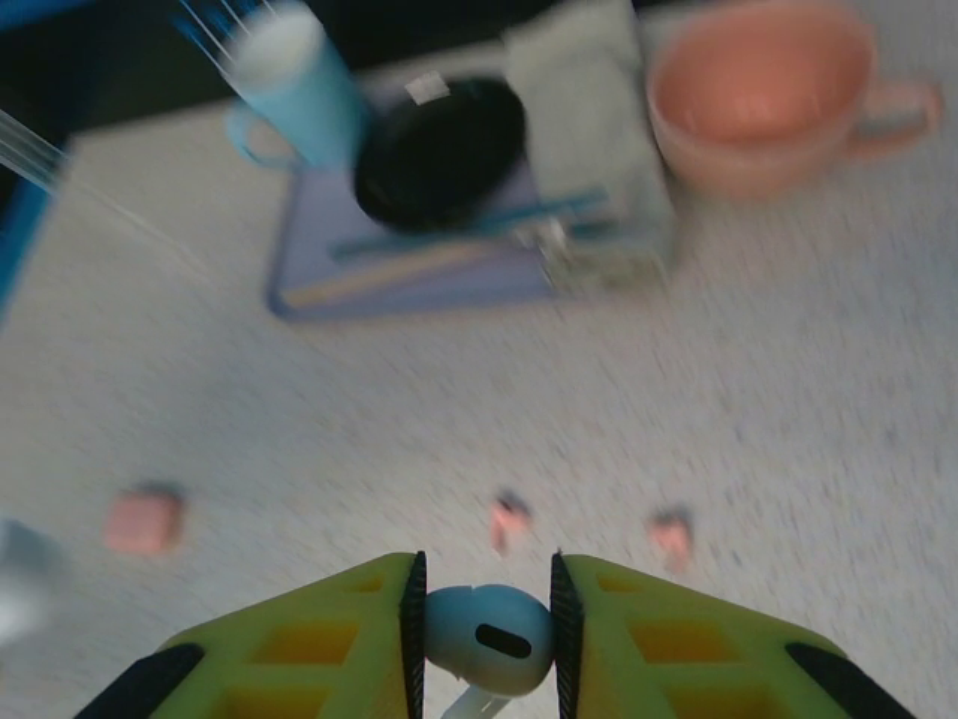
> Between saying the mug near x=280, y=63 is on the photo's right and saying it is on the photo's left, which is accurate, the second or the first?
the second
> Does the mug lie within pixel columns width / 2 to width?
no
